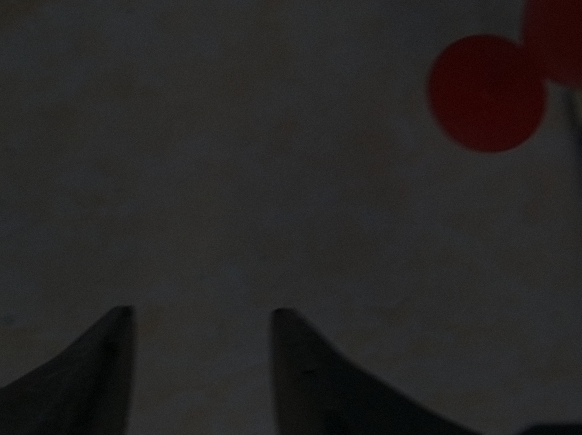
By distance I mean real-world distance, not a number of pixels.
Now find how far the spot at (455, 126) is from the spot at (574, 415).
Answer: around 18.3 centimetres
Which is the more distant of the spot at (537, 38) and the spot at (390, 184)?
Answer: the spot at (390, 184)
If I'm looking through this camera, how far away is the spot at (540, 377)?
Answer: around 37.4 centimetres
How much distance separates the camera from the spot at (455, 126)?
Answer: around 38.7 centimetres
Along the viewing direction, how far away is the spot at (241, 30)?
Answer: around 37.5 centimetres
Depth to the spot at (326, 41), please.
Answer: around 38.3 centimetres
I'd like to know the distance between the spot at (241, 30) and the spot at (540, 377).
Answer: around 27.1 centimetres
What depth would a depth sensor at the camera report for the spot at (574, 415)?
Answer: around 37.4 centimetres
